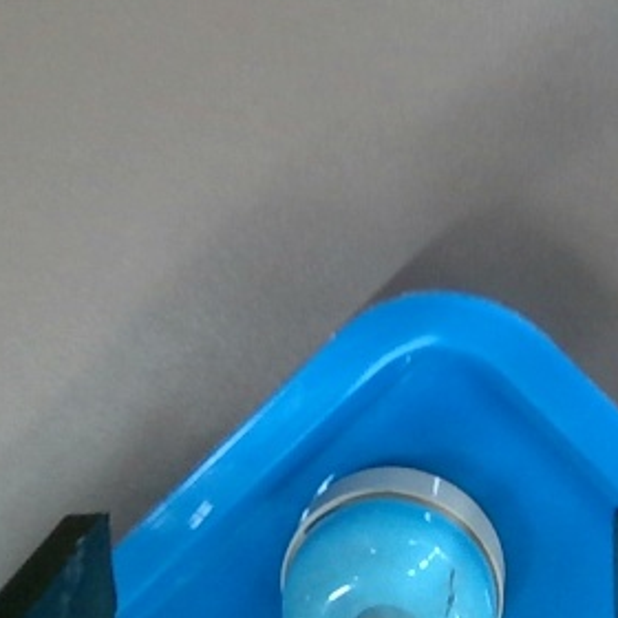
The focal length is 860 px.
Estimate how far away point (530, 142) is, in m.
0.24
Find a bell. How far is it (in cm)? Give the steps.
Location: (391, 585)
Endpoints: (281, 592), (504, 592)
Span in the image = 504 − 281 = 223 px
Actual span ≈ 6.1 cm
Distance = focal length × actual span ÷ span in the image = 860 × 6.1 ÷ 223 = 23.5 cm
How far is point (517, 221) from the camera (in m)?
0.24
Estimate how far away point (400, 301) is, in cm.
21.4
